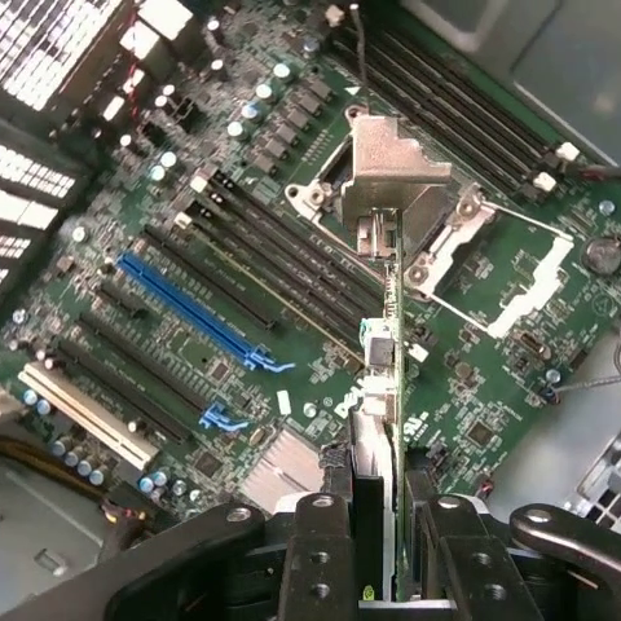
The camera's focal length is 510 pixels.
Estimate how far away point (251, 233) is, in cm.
28.8
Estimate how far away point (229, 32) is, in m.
0.285
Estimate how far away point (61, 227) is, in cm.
28.9
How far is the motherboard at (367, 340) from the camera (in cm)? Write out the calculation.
Actual span ≈ 28.4 cm
Endpoints: (118, 147), (509, 451)
Span in the image = √((509 − 118)² + (451 − 147)²) = 495 px
Depth = focal length × actual span / span in the image = 510 × 28.4 / 495 = 29.3 cm
